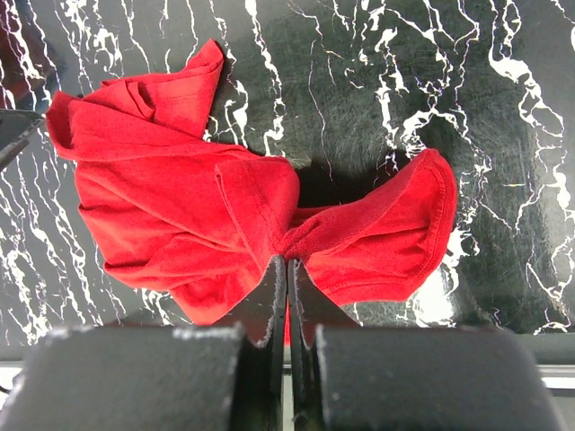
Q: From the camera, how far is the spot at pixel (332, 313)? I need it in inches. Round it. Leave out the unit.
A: 3
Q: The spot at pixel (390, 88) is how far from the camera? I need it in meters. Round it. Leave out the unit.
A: 0.31
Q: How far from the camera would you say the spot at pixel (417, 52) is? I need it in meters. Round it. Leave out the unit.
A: 0.30
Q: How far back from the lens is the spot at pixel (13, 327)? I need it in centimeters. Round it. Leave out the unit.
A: 57
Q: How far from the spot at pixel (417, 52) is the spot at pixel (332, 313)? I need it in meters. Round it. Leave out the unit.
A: 0.29
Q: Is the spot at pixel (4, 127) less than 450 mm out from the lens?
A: yep
